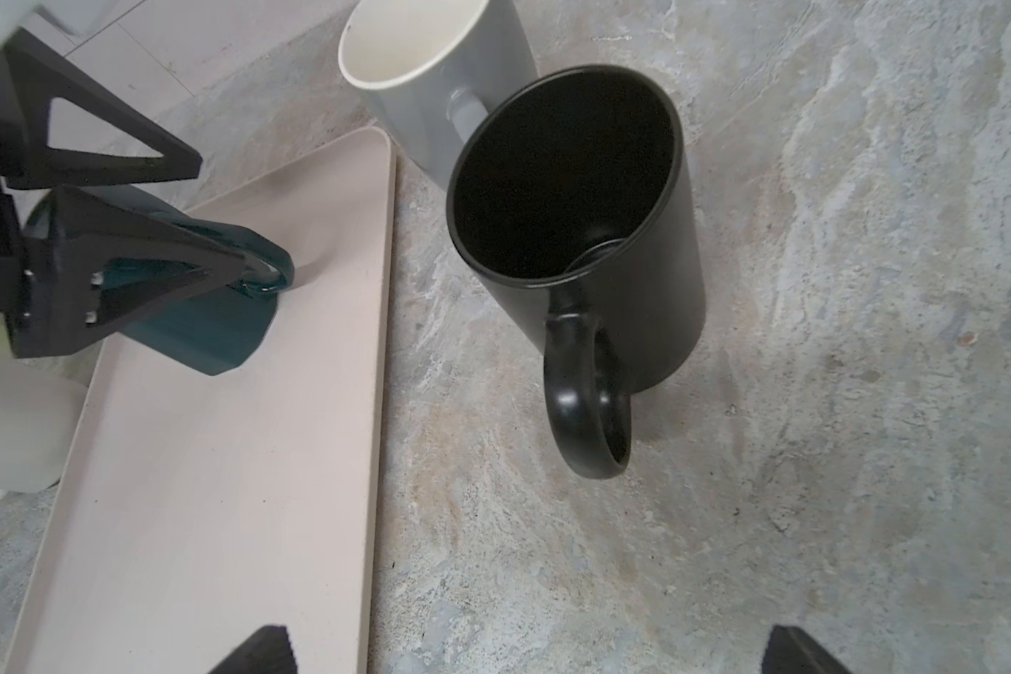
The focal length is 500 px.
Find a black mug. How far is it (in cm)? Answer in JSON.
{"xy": [572, 191], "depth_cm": 22.0}
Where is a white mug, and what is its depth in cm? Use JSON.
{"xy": [419, 24], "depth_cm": 25.3}
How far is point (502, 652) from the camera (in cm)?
21.2
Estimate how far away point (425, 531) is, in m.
0.246
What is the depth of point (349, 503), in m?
0.267
